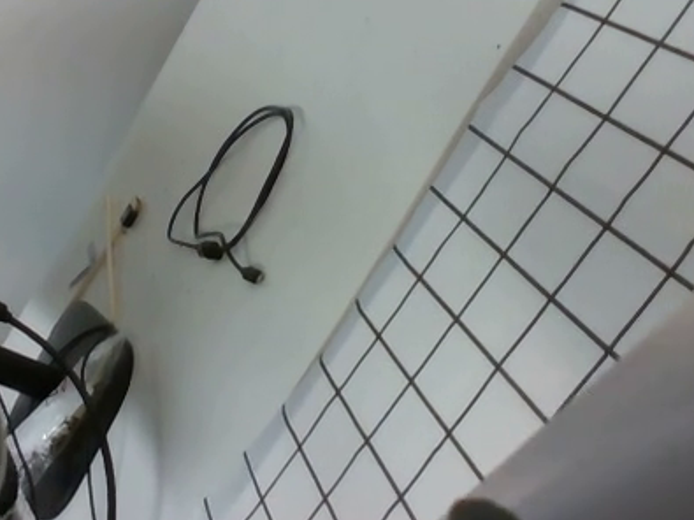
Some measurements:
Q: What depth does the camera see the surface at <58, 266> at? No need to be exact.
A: 1.12 m
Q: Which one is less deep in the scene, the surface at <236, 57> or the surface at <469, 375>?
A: The surface at <469, 375>
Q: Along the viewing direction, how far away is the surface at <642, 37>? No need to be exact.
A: 0.51 m
